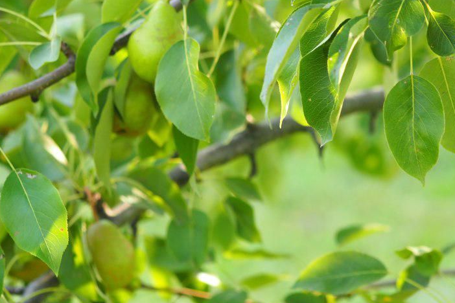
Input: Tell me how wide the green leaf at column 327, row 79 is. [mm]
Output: 35 millimetres
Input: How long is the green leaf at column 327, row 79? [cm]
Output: 8.1 centimetres
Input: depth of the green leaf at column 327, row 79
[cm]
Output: 86.2 centimetres
